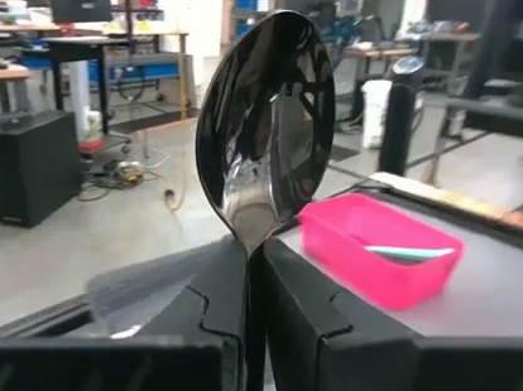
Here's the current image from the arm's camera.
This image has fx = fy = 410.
Ranking the bowl @ <382, 260> and the black spoon @ <264, 115> by distance from the camera, which comes out farther?
the bowl
Distance from the bowl @ <382, 260> to the black spoon @ <264, 115>, in inches?
16.8 in
How long do you think the black spoon @ <264, 115> is, in inches?
2.1 in
